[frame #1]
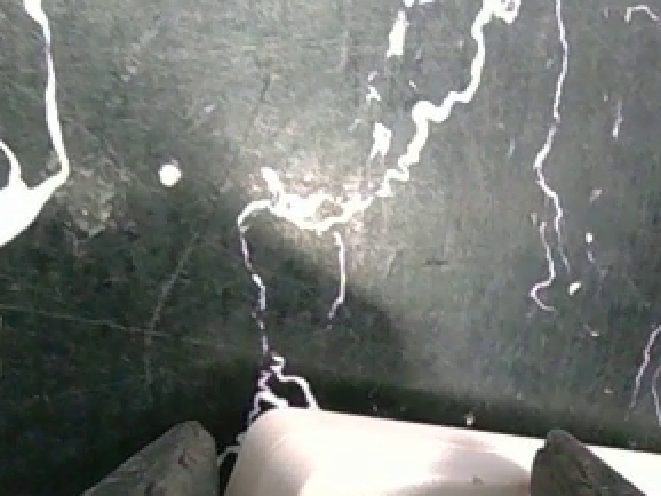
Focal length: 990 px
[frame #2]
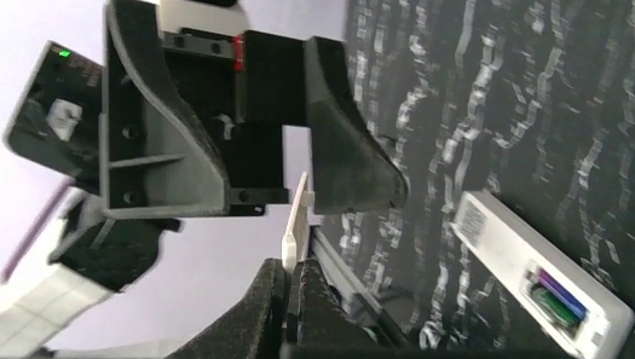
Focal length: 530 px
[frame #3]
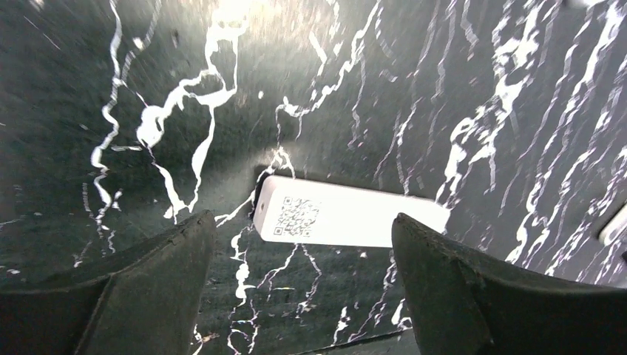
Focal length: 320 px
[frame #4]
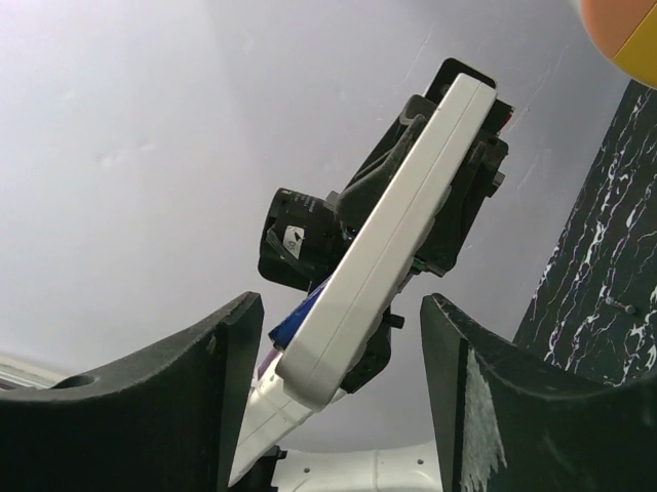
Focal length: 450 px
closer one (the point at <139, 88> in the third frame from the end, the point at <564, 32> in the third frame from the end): point at <139, 88> in the third frame from the end
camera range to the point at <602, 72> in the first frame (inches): 6
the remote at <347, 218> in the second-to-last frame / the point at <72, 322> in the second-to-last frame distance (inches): 6
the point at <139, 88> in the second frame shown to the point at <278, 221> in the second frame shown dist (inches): 23
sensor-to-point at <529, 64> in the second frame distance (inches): 14
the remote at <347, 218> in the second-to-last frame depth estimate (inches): 8
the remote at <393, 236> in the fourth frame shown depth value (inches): 6
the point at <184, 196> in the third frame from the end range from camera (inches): 8
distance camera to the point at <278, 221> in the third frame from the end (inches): 33
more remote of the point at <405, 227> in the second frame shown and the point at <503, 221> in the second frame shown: point at <405, 227> in the second frame shown
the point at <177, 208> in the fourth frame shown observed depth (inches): 29
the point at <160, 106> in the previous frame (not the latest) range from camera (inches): 6
